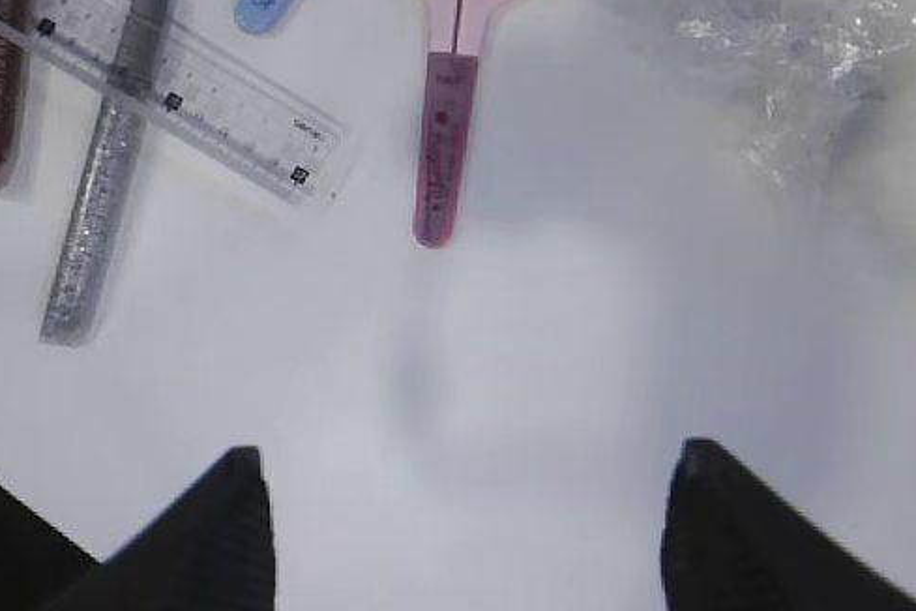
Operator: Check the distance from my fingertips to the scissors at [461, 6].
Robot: I estimate 24.1 centimetres.
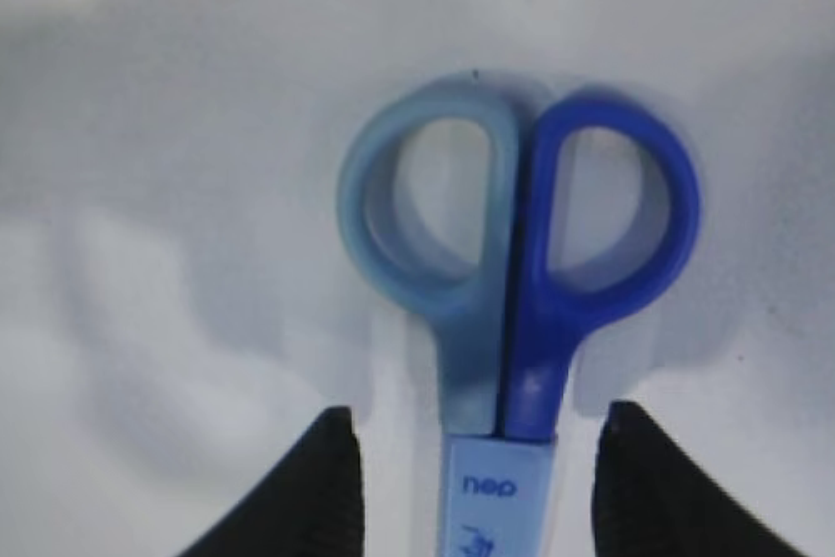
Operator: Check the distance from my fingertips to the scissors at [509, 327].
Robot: I estimate 1.7 centimetres.
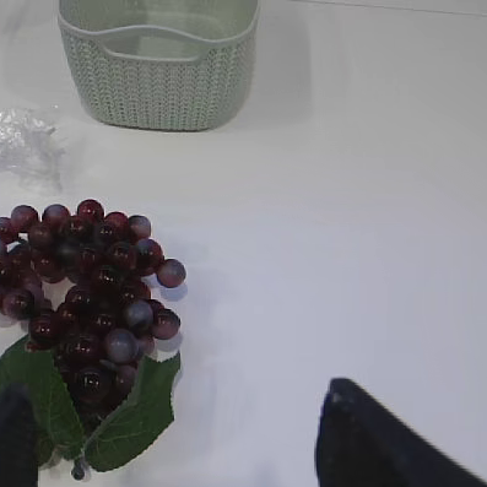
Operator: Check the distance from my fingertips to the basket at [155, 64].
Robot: I estimate 37.8 centimetres.
